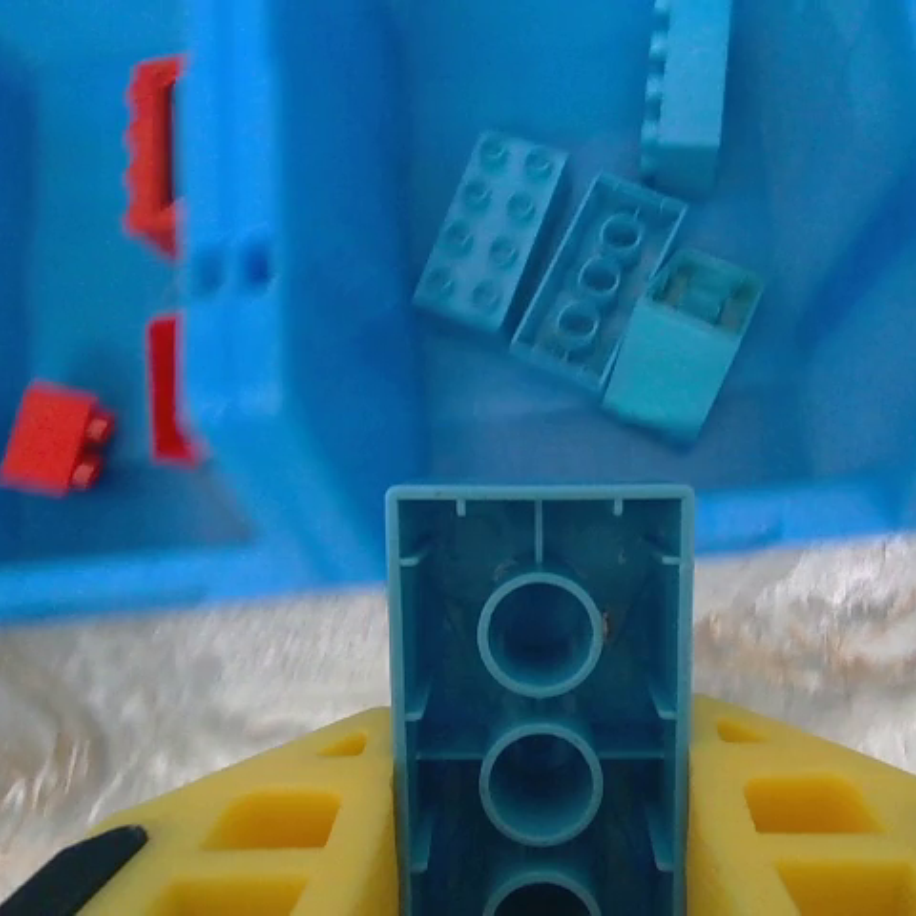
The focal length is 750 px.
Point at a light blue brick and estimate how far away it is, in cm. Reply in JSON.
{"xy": [499, 220], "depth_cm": 24.5}
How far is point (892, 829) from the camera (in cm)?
6.1
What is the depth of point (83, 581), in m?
0.205
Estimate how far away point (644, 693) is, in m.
0.085
